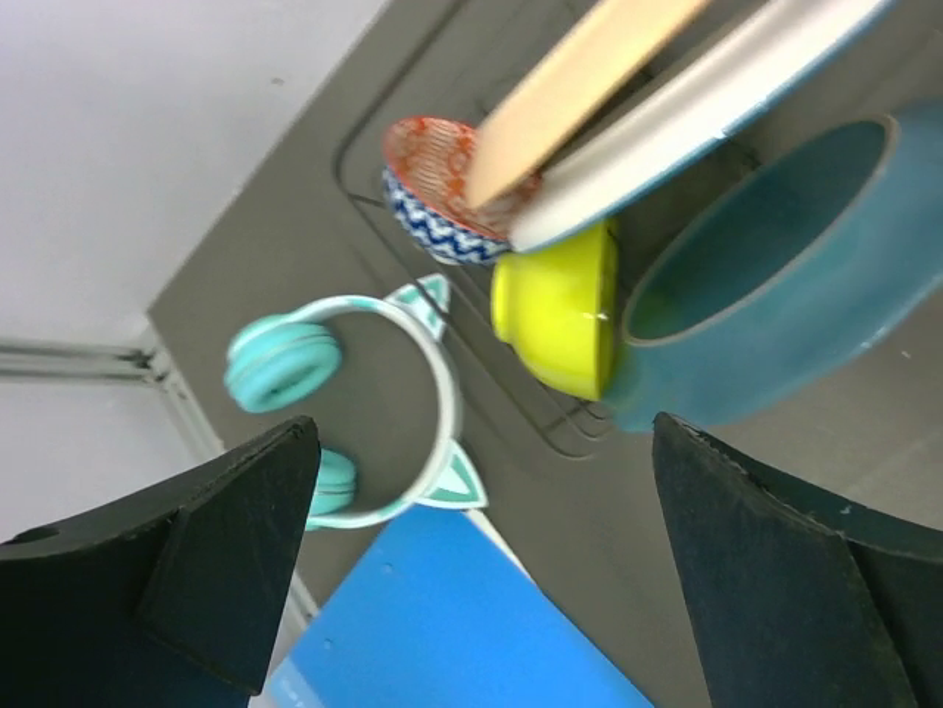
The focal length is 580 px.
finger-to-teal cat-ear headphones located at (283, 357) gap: 318 millimeters
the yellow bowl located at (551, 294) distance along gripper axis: 126 millimeters
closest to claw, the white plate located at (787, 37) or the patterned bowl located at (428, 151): the white plate
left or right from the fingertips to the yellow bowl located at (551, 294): right
